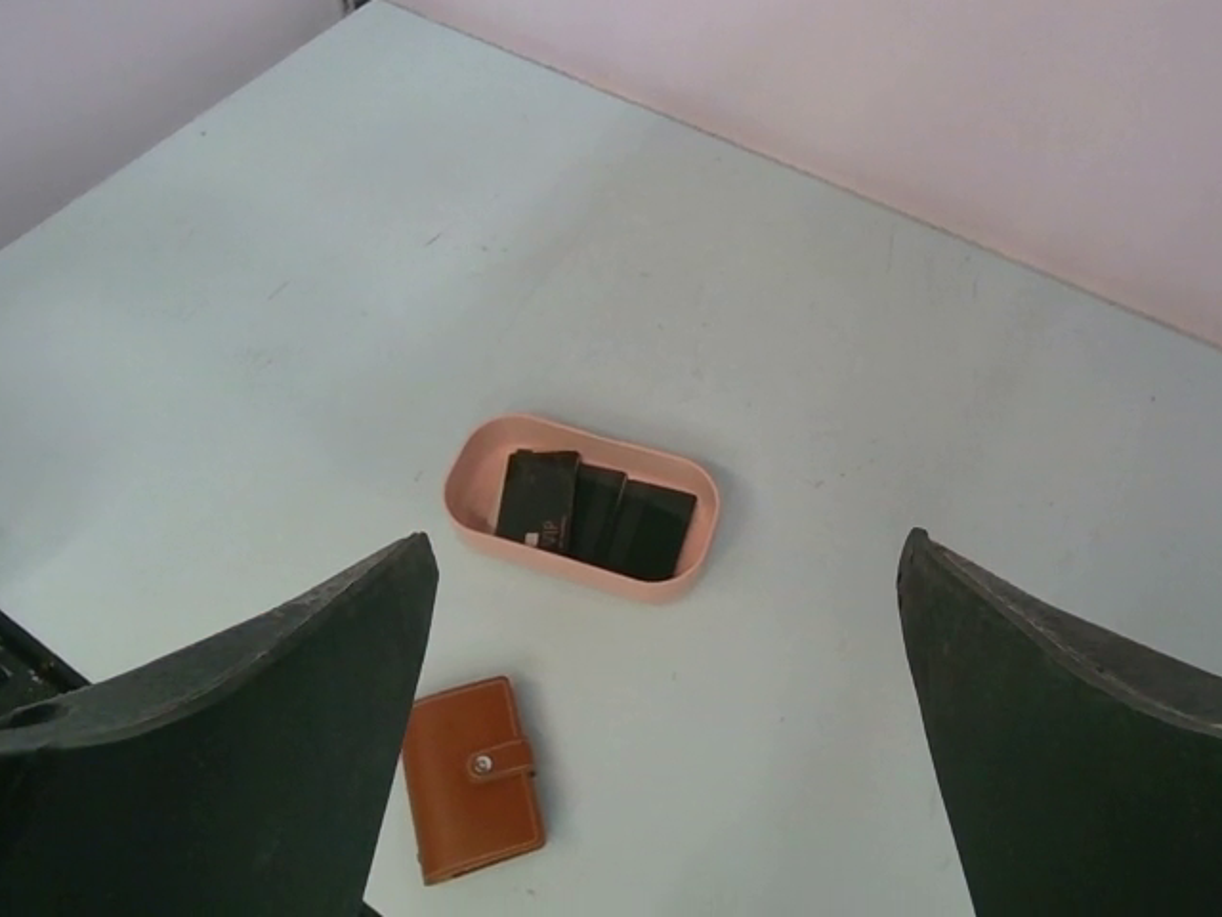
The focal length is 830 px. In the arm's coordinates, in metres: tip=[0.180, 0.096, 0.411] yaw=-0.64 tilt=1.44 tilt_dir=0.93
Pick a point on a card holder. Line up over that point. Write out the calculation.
Card holder: at (466, 749)
Where the gripper would land: (659, 840)
Gap right in the image ≈ -0.116 m
Gap up in the image ≈ 0.046 m
Image right, in the arm's axes = (cos(yaw), sin(yaw)) = (cos(-0.64), sin(-0.64)) = (0.802, -0.597)
Image up, in the arm's axes = (-sin(yaw), cos(yaw)) = (0.597, 0.802)
Move = gap right × image right + gap up × image up = -0.116 × (0.802, -0.597) + 0.046 × (0.597, 0.802) = (-0.066, 0.106) m
Goal = tip + move = (0.180, 0.096) + (-0.066, 0.106) = (0.114, 0.202) m
Distance to move = √((-0.066)² + 0.106²) = 0.125 m
Lined up before the move (within 0.02 m)? 0.125 ≥ 0.02, so no
